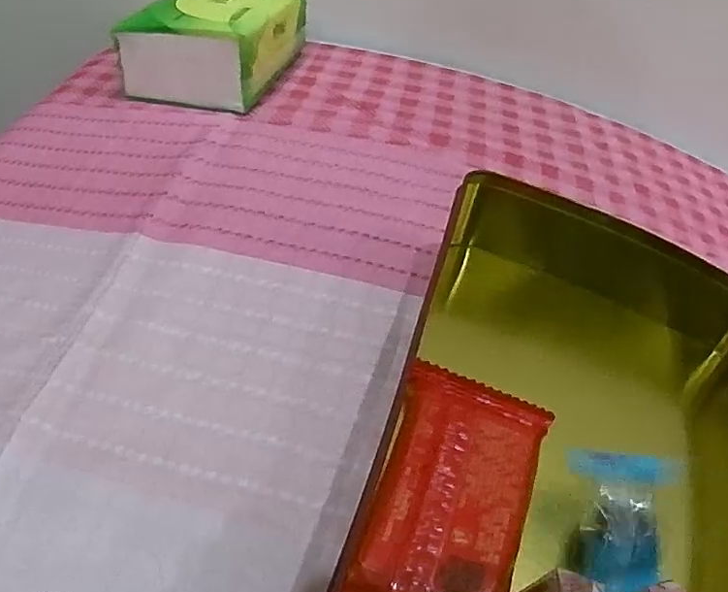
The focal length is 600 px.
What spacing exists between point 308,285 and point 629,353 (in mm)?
162

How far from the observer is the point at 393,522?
7.20 inches

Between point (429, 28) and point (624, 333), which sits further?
point (429, 28)

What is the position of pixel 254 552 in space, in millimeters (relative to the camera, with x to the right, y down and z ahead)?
(-35, 85, 182)

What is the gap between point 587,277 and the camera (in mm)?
296

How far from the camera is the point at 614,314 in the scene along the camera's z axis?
11.66 inches

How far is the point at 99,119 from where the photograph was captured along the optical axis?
1.217 ft

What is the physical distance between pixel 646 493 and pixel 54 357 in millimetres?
245

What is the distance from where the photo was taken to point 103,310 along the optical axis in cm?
24.9

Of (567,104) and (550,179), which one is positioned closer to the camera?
(550,179)

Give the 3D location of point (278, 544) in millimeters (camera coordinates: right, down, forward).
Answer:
(-27, 83, 186)

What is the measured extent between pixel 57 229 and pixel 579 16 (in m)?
0.426

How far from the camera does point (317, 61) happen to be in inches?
18.44

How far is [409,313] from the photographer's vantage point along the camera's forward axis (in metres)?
0.273

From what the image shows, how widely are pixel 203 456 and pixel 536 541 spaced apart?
0.421 ft

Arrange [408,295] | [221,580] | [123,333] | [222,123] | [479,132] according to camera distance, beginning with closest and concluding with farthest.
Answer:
1. [221,580]
2. [123,333]
3. [408,295]
4. [222,123]
5. [479,132]

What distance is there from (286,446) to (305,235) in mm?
123

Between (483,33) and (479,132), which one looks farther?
(483,33)

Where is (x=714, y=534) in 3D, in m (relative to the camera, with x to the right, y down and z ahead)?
(0.161, 0.090, 0.217)

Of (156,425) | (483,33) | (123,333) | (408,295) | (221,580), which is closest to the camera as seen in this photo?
(221,580)

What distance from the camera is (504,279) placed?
0.977 feet

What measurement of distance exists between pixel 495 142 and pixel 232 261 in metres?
0.223

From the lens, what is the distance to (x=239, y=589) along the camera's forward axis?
0.564ft
